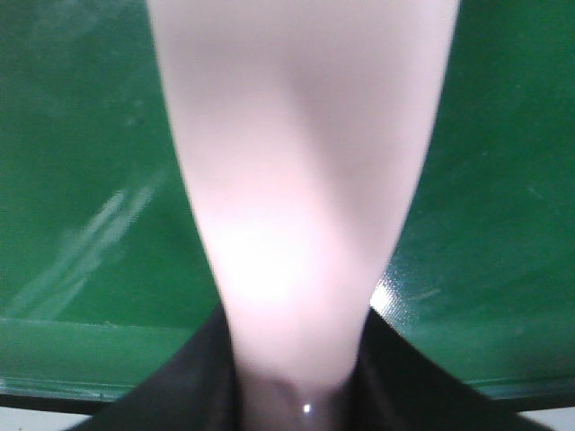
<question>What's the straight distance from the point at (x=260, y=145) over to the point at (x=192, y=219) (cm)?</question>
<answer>around 8.6 cm</answer>
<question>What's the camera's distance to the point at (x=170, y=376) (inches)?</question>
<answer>around 2.9 in</answer>
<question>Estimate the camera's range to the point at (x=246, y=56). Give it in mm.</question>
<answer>around 73 mm</answer>
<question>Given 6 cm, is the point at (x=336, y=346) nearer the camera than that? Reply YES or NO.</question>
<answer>NO</answer>
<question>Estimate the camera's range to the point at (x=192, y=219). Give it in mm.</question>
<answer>around 156 mm</answer>
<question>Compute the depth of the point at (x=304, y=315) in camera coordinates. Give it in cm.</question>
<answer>around 9.6 cm</answer>
